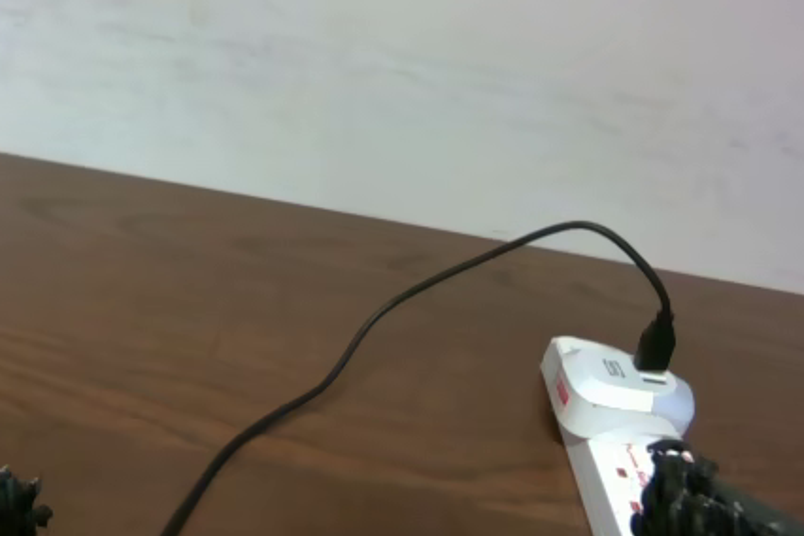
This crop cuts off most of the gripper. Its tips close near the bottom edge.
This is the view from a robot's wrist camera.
the white plug near (x=621, y=408) depth along approach from fingertips:
19.3 centimetres
lateral correction for the white plug near (x=621, y=408):
Right
